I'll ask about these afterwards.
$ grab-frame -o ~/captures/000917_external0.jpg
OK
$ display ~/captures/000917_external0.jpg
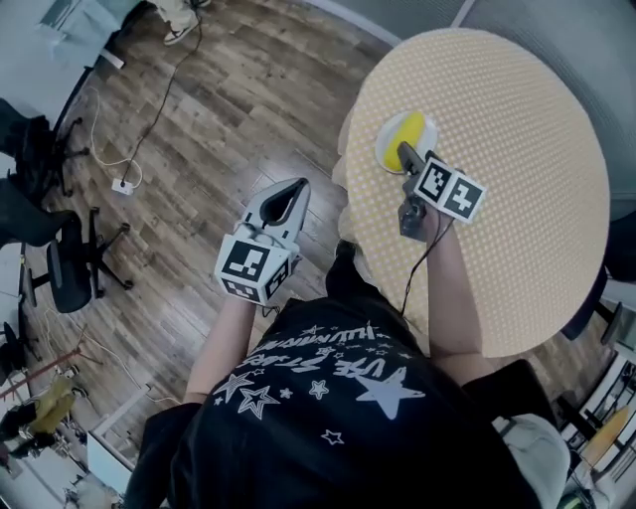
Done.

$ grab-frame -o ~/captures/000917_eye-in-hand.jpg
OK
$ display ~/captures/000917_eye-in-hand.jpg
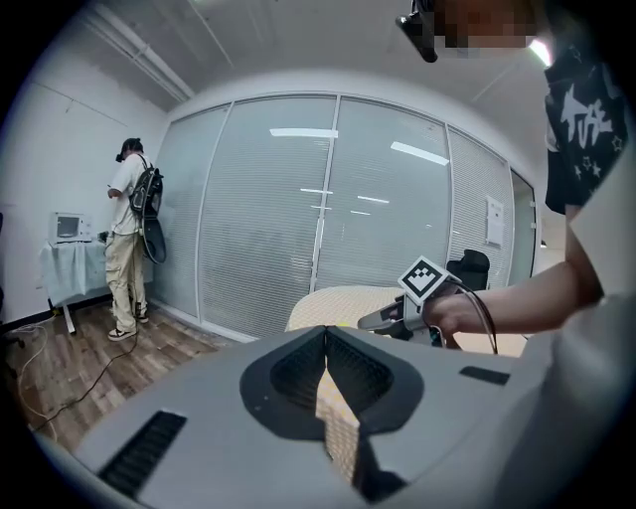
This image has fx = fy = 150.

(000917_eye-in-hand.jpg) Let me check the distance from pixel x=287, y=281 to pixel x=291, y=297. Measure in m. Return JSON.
{"result_m": 0.140}
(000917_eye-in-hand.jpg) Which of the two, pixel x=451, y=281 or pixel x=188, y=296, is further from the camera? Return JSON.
{"result": "pixel x=188, y=296"}
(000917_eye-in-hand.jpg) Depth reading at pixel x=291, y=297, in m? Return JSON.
{"result_m": 1.144}
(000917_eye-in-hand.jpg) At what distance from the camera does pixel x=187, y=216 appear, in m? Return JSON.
{"result_m": 1.141}
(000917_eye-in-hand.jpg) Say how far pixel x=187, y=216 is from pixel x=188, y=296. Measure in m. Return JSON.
{"result_m": 0.802}
